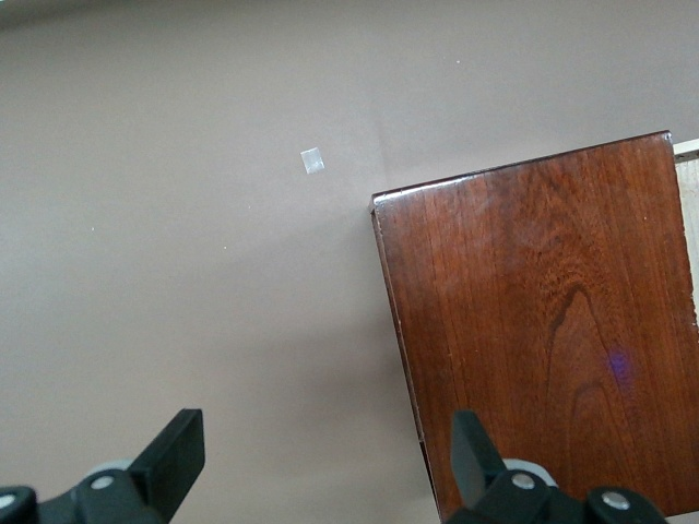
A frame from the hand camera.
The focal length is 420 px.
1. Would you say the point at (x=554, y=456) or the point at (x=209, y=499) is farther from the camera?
point at (x=209, y=499)
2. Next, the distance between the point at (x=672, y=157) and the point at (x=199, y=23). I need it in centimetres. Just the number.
55.7
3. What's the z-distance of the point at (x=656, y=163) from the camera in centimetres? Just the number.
35.4
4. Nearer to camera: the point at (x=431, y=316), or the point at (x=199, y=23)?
point at (x=431, y=316)
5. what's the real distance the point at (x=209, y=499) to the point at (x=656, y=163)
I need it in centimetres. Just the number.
67.5
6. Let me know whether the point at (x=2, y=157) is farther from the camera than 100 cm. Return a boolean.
False
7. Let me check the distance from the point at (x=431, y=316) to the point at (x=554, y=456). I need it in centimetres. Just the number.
17.1
